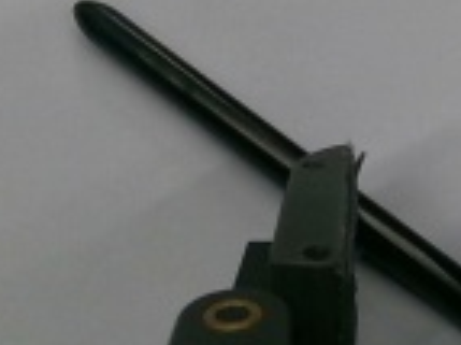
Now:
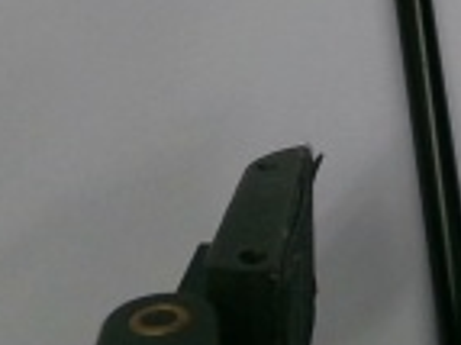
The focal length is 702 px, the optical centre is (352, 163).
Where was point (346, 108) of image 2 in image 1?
[440, 148]
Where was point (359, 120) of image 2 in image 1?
[451, 165]
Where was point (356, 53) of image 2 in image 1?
out of view
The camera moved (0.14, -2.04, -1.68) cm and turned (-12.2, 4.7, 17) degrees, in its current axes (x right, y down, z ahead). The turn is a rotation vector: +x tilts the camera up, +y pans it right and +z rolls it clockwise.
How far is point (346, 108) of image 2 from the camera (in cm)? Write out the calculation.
In image 1: (440, 148)
Lens distortion: small
With the camera's turn undone = (440, 148) rotated by (12.2, -4.7, -17) degrees = (354, -19)
Parallax in y = -19 − 108 = -127 px
Pixels from centre = -19 − 163 = -182 px
Depth = (focal length × move down − pixels from centre × move ahead) / parallax = (702 × (-2.04) − (-182) × (-1.68)) / (-127) = (-1432.08 − 305.76) / (-127) = -1737.84 / (-127) = 13.7 cm
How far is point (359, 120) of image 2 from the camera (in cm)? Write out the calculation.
In image 1: (451, 165)
Lens distortion: small
With the camera's turn undone = (451, 165) rotated by (12.2, -4.7, -17) degrees = (369, -5)
Parallax in y = -5 − 120 = -125 px
Pixels from centre = -5 − 163 = -168 px
Depth = (focal length × move down − pixels from centre × move ahead) / parallax = (702 × (-2.04) − (-168) × (-1.68)) / (-125) = (-1432.08 − 282.24) / (-125) = -1714.32 / (-125) = 13.7 cm
